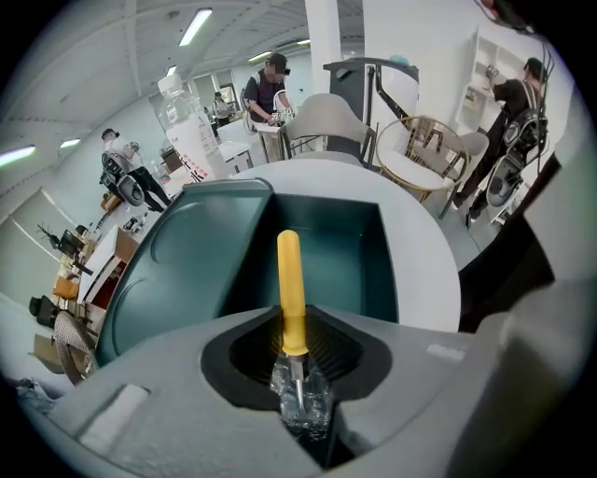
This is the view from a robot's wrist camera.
How far does pixel column 208, row 203 lie from the point of view of this shot in millimetres?
Approximately 149 mm.
How far does pixel column 389, row 183 lie from the point of view of this shot in millimetres?
Approximately 252 mm.
How far does pixel column 209, row 219 lie from the point of view of this shot in millimetres?
Approximately 132 mm.
How far does pixel column 402, row 161 lie from the point of view of this shot in millimetres?
Approximately 683 mm.
